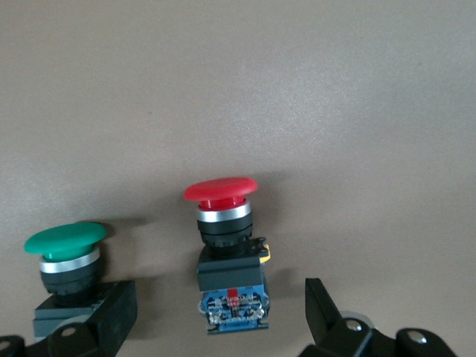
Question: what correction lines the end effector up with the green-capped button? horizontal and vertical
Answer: 8.0 cm to the left, 2.8 cm up

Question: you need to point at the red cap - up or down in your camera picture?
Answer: up

